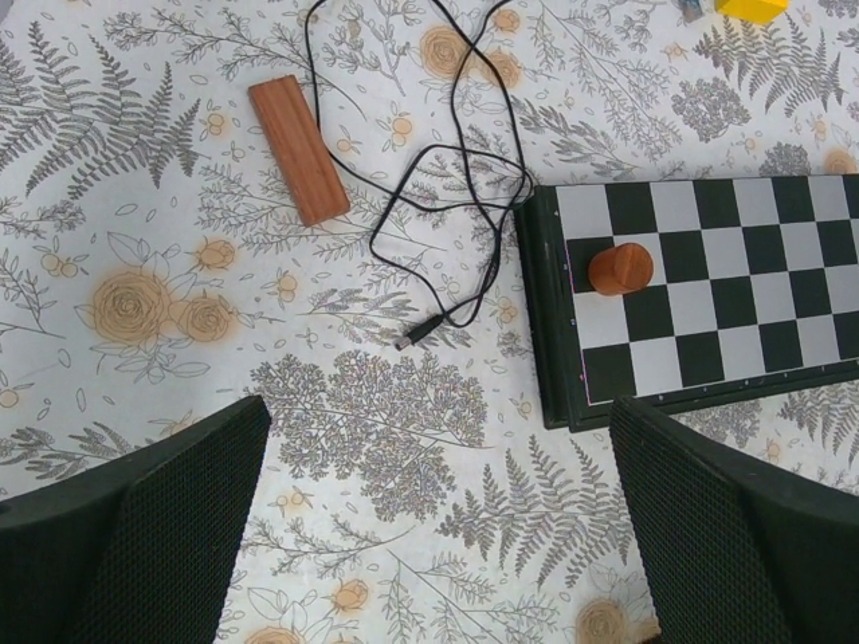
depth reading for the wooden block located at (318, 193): 352 millimeters
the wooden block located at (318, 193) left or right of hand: left
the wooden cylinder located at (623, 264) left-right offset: 106 millimeters to the right
